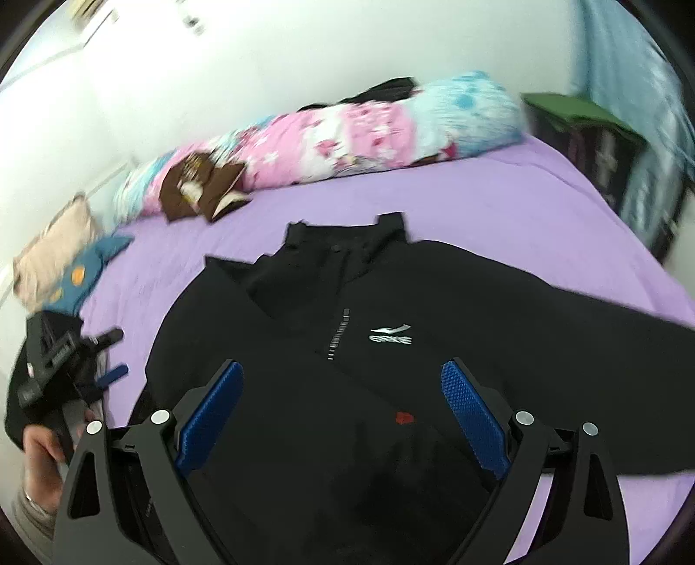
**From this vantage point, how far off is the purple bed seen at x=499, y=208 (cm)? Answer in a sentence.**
Seen from the camera, the purple bed seen at x=499, y=208 lies at a depth of 46.6 cm.

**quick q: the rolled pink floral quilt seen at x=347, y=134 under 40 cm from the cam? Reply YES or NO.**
NO

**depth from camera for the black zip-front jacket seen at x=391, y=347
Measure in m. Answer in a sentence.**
The black zip-front jacket seen at x=391, y=347 has a depth from the camera of 0.317 m.

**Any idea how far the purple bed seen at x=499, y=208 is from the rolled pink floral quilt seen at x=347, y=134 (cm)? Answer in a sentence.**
A string stretched from the purple bed seen at x=499, y=208 to the rolled pink floral quilt seen at x=347, y=134 would measure 49.6 cm.

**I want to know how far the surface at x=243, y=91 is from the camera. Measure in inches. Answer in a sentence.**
The estimated depth of the surface at x=243, y=91 from the camera is 36.5 in.

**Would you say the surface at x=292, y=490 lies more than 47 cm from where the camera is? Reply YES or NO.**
NO

